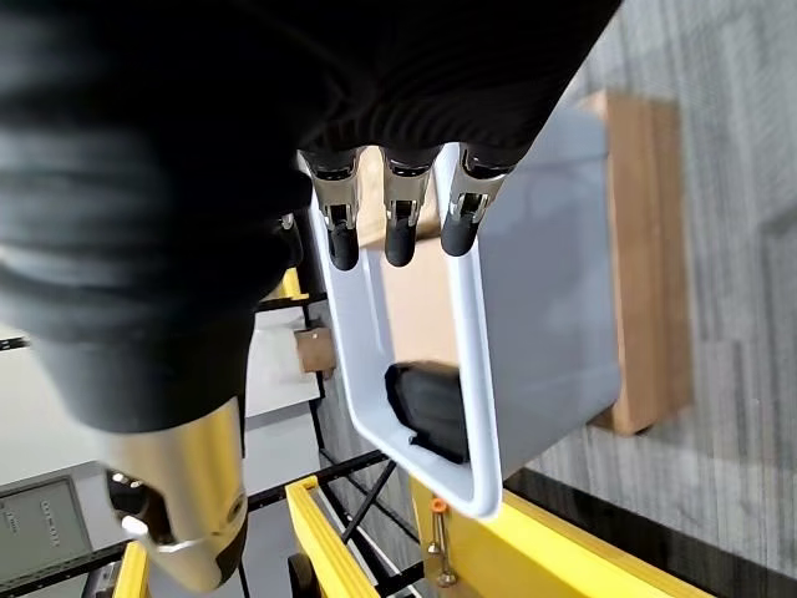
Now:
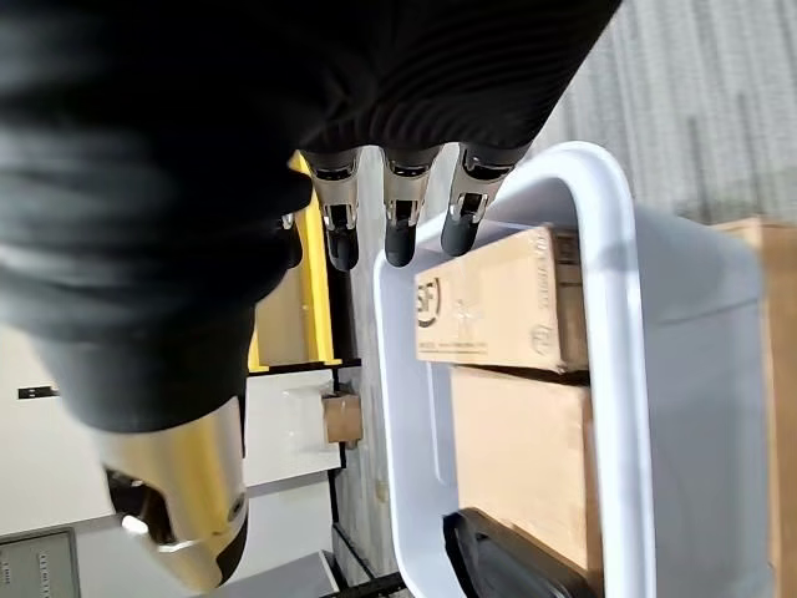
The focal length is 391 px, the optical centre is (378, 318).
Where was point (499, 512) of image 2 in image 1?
[422, 358]
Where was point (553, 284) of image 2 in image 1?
hidden
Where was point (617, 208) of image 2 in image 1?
hidden
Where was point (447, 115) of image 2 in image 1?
on the gripper
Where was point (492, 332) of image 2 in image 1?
hidden
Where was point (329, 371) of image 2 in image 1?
[299, 308]
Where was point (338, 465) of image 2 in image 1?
[317, 395]
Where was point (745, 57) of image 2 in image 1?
out of view
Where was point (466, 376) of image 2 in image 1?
hidden
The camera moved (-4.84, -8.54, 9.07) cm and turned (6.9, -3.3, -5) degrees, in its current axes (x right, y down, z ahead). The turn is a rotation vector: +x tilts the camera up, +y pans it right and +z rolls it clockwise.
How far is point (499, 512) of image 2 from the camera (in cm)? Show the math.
In image 1: (422, 358)
Lens distortion: small
With the camera's turn undone = (422, 358) rotated by (-6.9, 3.3, 5) degrees = (440, 412)
Shift in y = 412 - 512 = -100 px
Pixels from centre = 412 - 318 = 94 px
Depth = (focal length · move down - pixels from centre · move ahead) / shift = (391 · (-8.54) - 94 · 9.07) / (-100) = (-3339.14 - 852.58) / (-100) = -4191.72 / (-100) = 41.9 cm
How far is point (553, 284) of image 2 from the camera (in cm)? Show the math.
In image 1: hidden, so can't triangulate
Depth by eye ≈ 30.2 cm
